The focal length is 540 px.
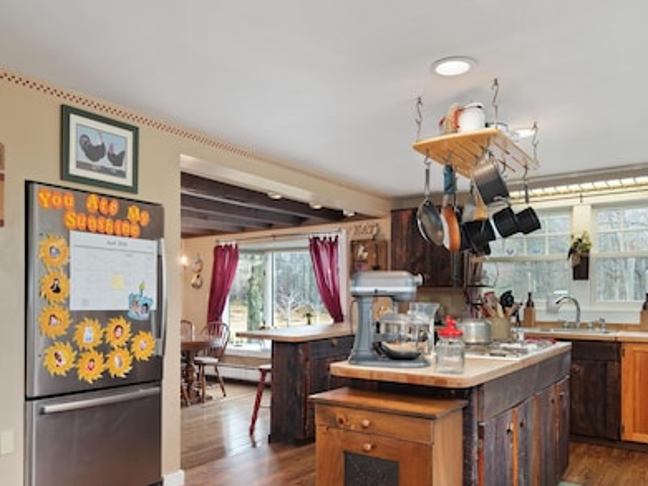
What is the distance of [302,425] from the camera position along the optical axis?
4.42 m

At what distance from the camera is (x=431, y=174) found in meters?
5.14

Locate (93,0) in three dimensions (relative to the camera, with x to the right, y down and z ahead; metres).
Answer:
(-0.87, -0.91, 2.06)

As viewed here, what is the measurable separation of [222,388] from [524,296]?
3.73 m

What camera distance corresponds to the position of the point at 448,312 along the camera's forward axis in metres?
5.94

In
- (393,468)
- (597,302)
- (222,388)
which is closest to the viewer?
(393,468)

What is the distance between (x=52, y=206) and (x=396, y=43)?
1.88 meters

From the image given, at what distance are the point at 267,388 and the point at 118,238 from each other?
4.34 metres

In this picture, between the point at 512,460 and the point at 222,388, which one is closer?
the point at 512,460

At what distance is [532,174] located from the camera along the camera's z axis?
5273 millimetres

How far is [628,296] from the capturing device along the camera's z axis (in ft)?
17.0

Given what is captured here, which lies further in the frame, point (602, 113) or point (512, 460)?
point (602, 113)

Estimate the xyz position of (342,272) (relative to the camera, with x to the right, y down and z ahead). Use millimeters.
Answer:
(217, 390, 6876)

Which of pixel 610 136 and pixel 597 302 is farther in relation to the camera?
pixel 597 302

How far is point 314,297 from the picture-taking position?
7446mm

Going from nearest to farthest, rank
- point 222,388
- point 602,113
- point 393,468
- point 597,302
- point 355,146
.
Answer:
1. point 393,468
2. point 602,113
3. point 355,146
4. point 597,302
5. point 222,388

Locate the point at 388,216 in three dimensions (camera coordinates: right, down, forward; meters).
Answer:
(0.73, -0.29, 6.39)

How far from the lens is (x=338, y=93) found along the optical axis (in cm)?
306

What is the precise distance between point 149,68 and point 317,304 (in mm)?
5087

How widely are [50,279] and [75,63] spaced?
1.08 metres

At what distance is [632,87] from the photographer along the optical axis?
10.1ft

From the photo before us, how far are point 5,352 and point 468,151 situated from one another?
265cm

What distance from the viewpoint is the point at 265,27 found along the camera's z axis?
2.30m
